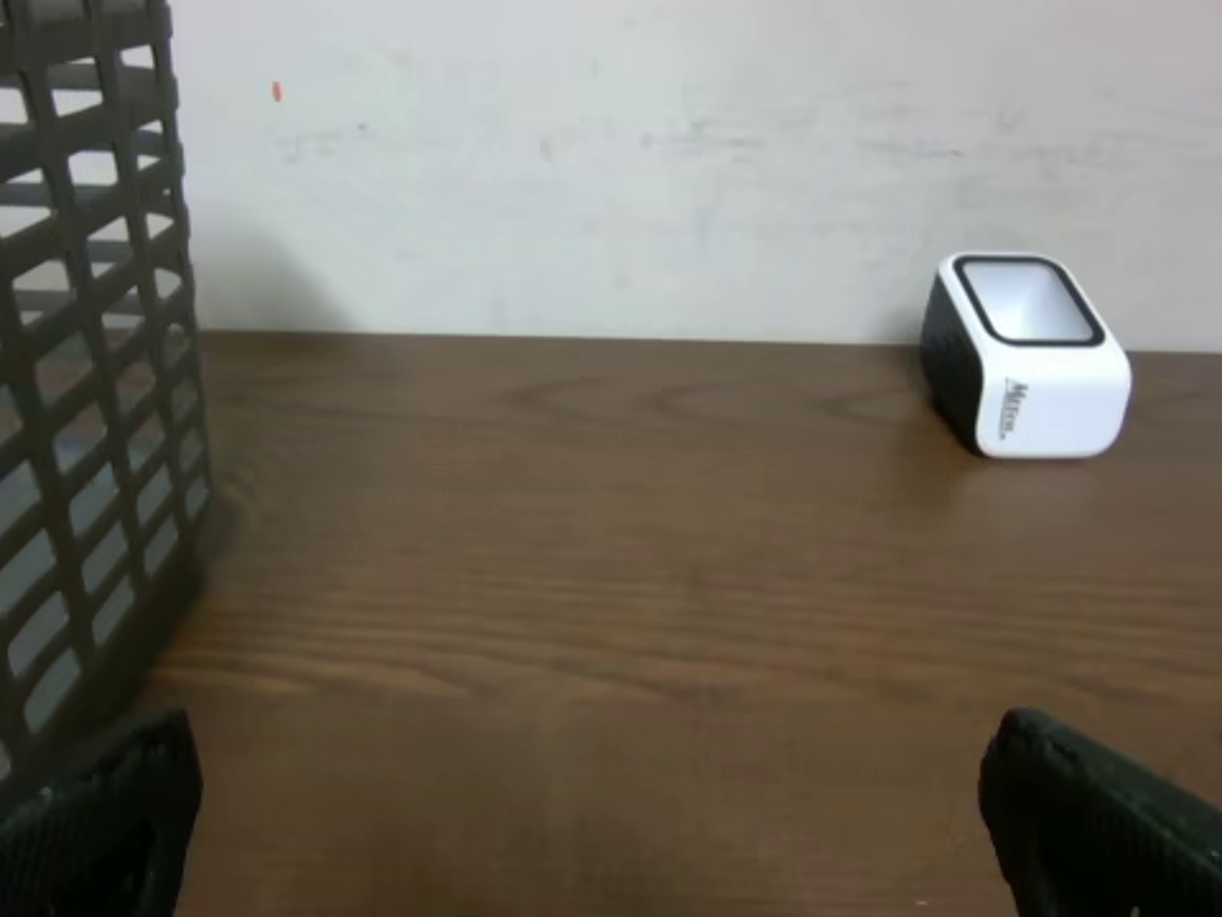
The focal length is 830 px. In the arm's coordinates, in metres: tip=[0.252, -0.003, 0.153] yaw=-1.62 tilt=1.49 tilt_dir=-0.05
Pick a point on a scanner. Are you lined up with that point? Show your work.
Scanner: pixel (1027, 360)
Going straight down, the gripper lands: below the picture
Gap right in the picture ≈ 0.238 m
Gap up in the picture ≈ 0.339 m
Picture right, in the arm's axes = (cos(yaw), sin(yaw)) = (cos(-1.62), sin(-1.62)) = (-0.049, -0.999)
Picture up, in the arm's axes = (-sin(yaw), cos(yaw)) = (0.999, -0.049)
Move = gap right * picture right + gap up * picture up = 0.238 * (-0.049, -0.999) + 0.339 * (0.999, -0.049) = (0.327, -0.254) m
New position = tip + move = (0.252, -0.003) + (0.327, -0.254) = (0.579, -0.257) m
Length of the move = sqrt(0.327^2 + (-0.254)^2) = 0.414 m
Lined up (within 0.02 m)? 0.414 >= 0.02, so no
